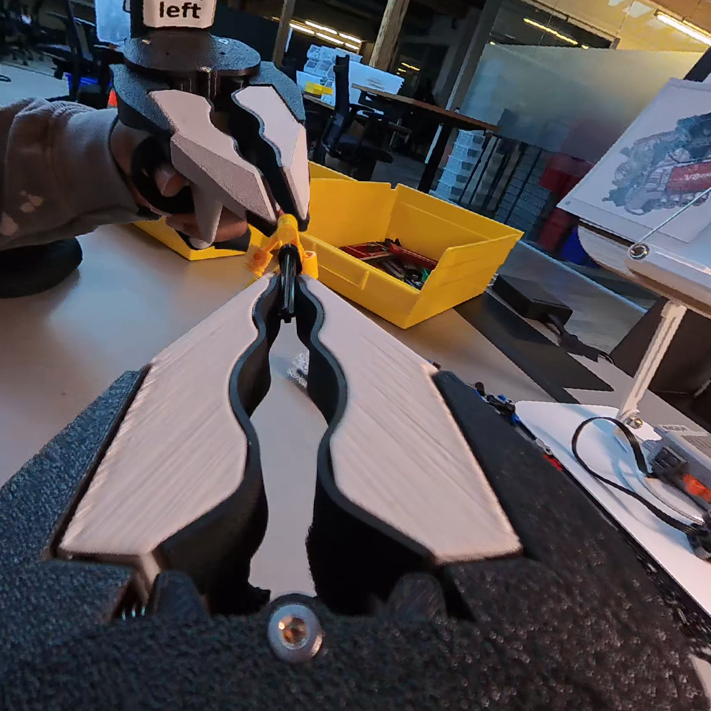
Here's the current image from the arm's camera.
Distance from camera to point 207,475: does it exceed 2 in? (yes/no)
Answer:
Yes.
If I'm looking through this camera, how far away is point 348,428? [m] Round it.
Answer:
It's roughly 0.08 m from the lens.
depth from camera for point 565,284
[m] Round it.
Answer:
Approximately 4.12 m.
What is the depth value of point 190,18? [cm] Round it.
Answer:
That's 24 cm.
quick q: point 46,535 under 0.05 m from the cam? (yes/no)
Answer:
No.
